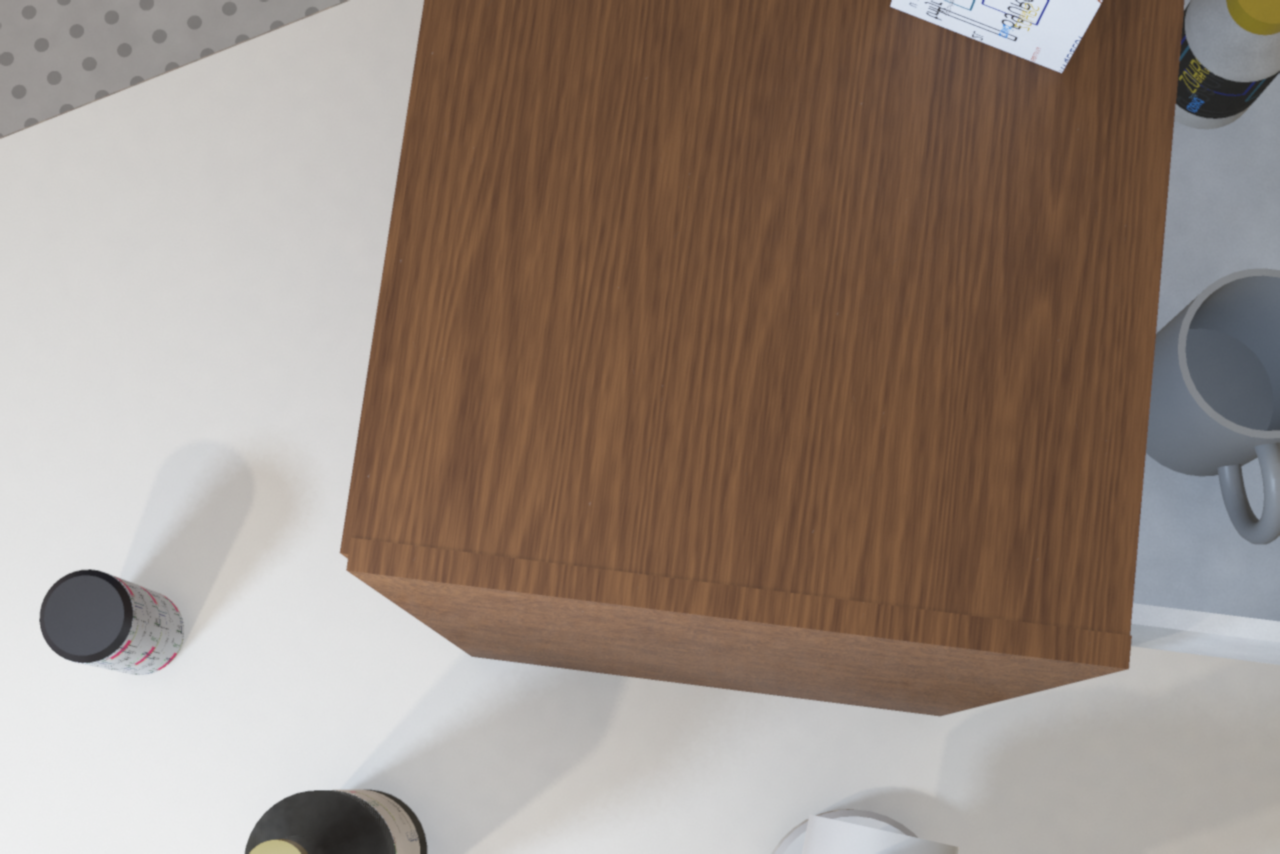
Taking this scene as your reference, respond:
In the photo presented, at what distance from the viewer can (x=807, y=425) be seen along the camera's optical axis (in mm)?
773

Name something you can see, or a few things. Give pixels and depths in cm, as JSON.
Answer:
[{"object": "mug", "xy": [1230, 386], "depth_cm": 89.5}]

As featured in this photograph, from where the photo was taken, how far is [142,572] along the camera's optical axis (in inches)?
50.64

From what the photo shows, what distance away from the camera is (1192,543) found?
88.8cm

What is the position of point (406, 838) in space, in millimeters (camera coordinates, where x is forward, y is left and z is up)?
(1162, 133, -234)

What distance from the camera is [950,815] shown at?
4.119 feet

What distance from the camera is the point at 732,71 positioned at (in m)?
0.798

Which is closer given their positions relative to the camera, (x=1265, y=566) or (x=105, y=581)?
(x=1265, y=566)

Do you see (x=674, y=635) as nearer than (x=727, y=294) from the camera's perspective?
No

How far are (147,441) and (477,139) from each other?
57.8 centimetres

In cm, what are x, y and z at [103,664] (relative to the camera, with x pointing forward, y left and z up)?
(116.8, 30.6, -13.6)

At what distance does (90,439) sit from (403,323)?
583 mm

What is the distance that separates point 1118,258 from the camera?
2.570 ft

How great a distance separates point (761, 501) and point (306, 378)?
600 millimetres

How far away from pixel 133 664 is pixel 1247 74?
71.8 cm

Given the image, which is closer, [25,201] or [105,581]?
[105,581]

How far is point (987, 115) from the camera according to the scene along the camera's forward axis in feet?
2.604

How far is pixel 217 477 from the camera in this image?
1296 millimetres
